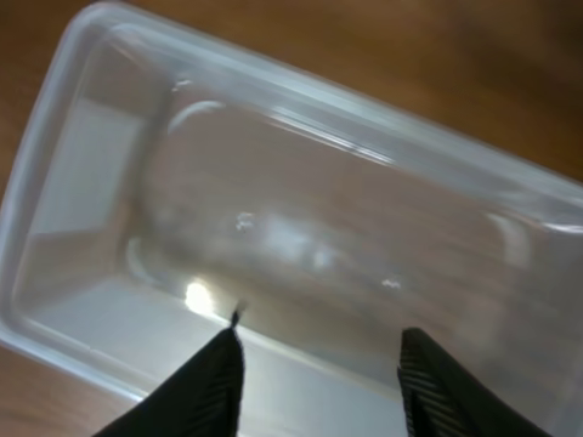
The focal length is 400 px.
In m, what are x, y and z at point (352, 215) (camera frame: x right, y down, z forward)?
(0.046, -0.002, 0.294)

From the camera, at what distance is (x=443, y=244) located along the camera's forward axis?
11.25 inches

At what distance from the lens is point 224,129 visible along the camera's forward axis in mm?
303

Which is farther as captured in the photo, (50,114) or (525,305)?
(525,305)

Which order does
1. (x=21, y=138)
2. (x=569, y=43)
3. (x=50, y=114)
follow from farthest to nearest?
(x=21, y=138), (x=569, y=43), (x=50, y=114)

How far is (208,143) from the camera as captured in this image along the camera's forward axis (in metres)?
0.305

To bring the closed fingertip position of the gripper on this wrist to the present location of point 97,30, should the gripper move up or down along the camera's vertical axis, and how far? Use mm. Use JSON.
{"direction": "up", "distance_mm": 131}

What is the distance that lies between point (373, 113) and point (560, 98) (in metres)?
0.163

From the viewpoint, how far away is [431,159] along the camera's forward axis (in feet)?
0.929

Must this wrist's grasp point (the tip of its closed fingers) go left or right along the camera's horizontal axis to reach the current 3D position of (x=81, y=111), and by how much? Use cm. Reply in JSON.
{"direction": "left", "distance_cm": 12.4}

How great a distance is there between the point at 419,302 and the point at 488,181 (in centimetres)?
10.4

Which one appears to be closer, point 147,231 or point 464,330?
point 464,330

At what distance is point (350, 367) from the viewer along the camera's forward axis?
0.991ft

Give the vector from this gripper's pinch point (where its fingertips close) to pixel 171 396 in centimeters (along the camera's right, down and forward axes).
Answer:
(-2.6, -0.6, -3.0)

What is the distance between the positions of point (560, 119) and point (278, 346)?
0.269m

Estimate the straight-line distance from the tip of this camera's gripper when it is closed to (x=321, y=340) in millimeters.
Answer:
218

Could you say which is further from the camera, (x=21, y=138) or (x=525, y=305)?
(x=21, y=138)

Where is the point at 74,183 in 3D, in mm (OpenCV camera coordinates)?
(-134, -22, 253)

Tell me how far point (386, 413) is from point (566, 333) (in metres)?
0.148

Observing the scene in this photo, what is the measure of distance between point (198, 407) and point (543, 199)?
291 mm

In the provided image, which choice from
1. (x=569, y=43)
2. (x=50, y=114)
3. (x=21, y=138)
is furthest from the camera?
(x=21, y=138)

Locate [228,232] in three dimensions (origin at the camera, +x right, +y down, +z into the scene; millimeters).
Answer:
(-47, 11, 308)

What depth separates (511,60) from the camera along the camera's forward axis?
0.887 feet

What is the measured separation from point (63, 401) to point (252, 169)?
0.249 m

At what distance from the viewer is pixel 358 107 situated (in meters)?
0.209

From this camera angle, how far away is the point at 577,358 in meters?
0.278

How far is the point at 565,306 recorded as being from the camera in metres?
0.276
